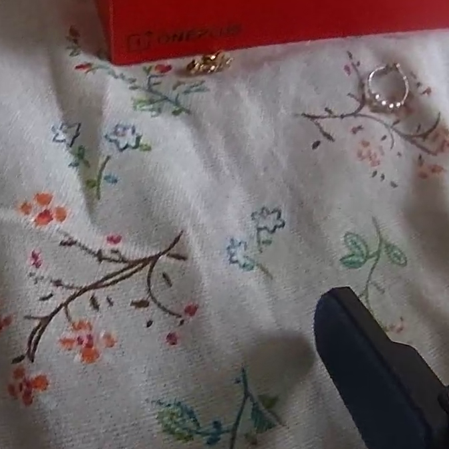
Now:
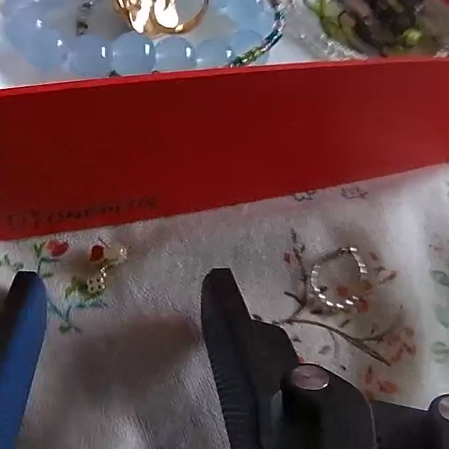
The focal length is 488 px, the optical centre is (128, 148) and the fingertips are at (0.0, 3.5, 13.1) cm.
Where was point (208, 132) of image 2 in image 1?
out of view
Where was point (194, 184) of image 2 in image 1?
[270, 9]
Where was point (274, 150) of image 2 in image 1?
out of view
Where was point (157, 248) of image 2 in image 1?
[245, 60]
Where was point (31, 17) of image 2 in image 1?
out of view
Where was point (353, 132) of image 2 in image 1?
out of view
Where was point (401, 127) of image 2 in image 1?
out of view
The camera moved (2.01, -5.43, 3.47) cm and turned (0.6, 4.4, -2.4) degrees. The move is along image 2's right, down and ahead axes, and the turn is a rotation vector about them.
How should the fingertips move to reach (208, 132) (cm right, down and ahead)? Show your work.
In image 1: out of view, so can't triangulate
Depth by eye: about 11.3 cm
Right of the camera = (x - centre x) * depth / focal length = (208 - 128) * 11.3 / 488 = 1.9 cm
Down from the camera = (y - centre y) * depth / focal length = (132 - 148) * 11.3 / 488 = -0.4 cm
From the fingertips = (right, down, depth) - fingertips = (1.9, -0.4, 11.3) - (0.0, 3.5, 13.1) = (1.9, -3.9, -1.8) cm
Would the fingertips close on that exact spot? no
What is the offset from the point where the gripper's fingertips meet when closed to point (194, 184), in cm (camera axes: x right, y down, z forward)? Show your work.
In image 1: (270, 9)
Lens distortion: noticeable, but triangulation still works here
Corrected for the turn = (270, 9) rotated by (-0.6, -4.4, 2.4) degrees = (235, 22)
Disparity in y = 22 - 184 = -162 px
Pixels from centre = 22 - 148 = -126 px
Depth = (focal length * move down - pixels from centre * move ahead) / disparity = (488 * (-5.43) - (-126) * 3.47) / (-162) = (-2649.84 - (-437.22)) / (-162) = -2212.62 / (-162) = 13.7 cm
Right of the camera = (x - centre x) * depth / focal length = (194 - 128) * 13.7 / 488 = 1.9 cm
Down from the camera = (y - centre y) * depth / focal length = (184 - 148) * 13.7 / 488 = 1.0 cm
From the fingertips = (right, down, depth) - fingertips = (1.9, 1.0, 13.7) - (0.0, 3.5, 13.1) = (1.9, -2.5, 0.6) cm
Would the fingertips close on that exact spot? no
